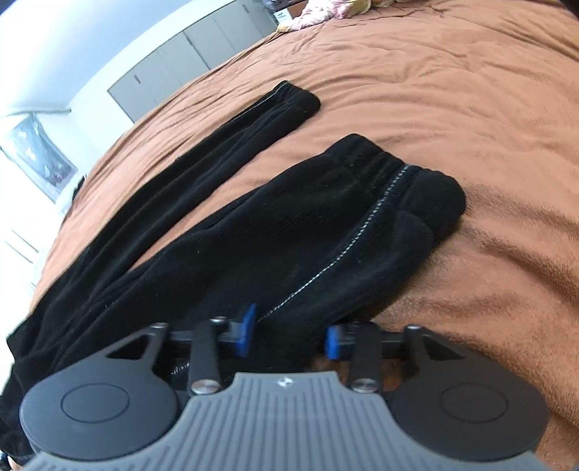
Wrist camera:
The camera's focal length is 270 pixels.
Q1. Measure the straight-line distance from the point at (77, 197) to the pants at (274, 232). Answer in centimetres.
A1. Roughly 109.4 centimetres.

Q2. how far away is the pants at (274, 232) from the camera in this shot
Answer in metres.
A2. Roughly 0.178 metres.

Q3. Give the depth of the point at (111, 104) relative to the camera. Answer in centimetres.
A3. Roughly 266.9 centimetres.

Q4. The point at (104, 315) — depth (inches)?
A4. Roughly 8.2 inches.

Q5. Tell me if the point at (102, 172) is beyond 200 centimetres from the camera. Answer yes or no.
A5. No.

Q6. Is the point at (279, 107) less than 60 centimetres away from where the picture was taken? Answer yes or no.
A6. Yes.

